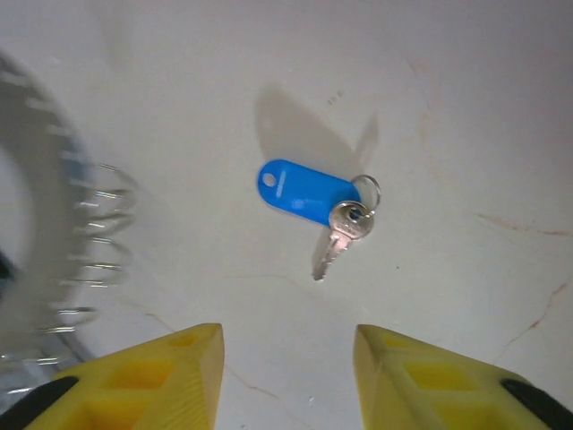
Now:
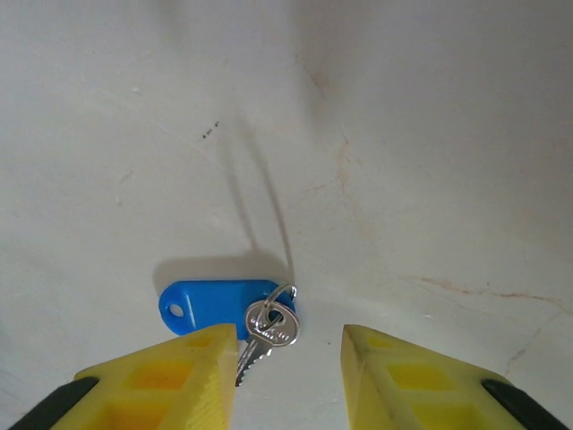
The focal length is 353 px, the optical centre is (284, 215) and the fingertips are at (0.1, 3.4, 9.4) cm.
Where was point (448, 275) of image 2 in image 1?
[501, 213]
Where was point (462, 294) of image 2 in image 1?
[511, 230]
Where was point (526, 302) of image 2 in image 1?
[566, 240]
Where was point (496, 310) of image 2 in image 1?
[539, 246]
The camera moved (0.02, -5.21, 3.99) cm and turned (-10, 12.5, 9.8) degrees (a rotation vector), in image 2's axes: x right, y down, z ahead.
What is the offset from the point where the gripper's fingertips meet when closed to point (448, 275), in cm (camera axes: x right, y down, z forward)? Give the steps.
In image 1: (501, 213)
Lens distortion: small
With the camera's turn undone = (501, 213) rotated by (10, -12.5, -9.8) degrees = (402, 126)
Shift in y = 126 - 275 = -149 px
Pixels from centre = 126 - 215 = -89 px
Depth = (focal length * move down - pixels from centre * move ahead) / shift = (353 * (-5.21) - (-89) * 3.99) / (-149) = (-1839.13 - (-355.11)) / (-149) = -1484.02 / (-149) = 10.0 cm
Right of the camera = (x - centre x) * depth / focal length = (448 - 284) * 10.0 / 353 = 4.6 cm
Down from the camera = (y - centre y) * depth / focal length = (275 - 215) * 10.0 / 353 = 1.7 cm
From the fingertips = (right, down, depth) - fingertips = (4.6, 1.7, 10.0) - (0.1, 3.4, 9.4) = (4.5, -1.7, 0.6) cm
Between the fingers? maybe
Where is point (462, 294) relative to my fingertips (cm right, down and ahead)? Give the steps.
In image 1: (511, 230)
Lens distortion: small
With the camera's turn undone = (511, 230) rotated by (10, -12.5, -9.8) degrees = (411, 140)
Shift in y = 140 - 294 = -154 px
Pixels from centre = 140 - 215 = -75 px
Depth = (focal length * move down - pixels from centre * move ahead) / shift = (353 * (-5.21) - (-75) * 3.99) / (-154) = (-1839.13 - (-299.25)) / (-154) = -1539.88 / (-154) = 10.0 cm
Right of the camera = (x - centre x) * depth / focal length = (462 - 284) * 10.0 / 353 = 5.0 cm
Down from the camera = (y - centre y) * depth / focal length = (294 - 215) * 10.0 / 353 = 2.2 cm
From the fingertips = (right, down, depth) - fingertips = (5.0, 2.2, 10.0) - (0.1, 3.4, 9.4) = (4.9, -1.2, 0.6) cm
Between the fingers? maybe
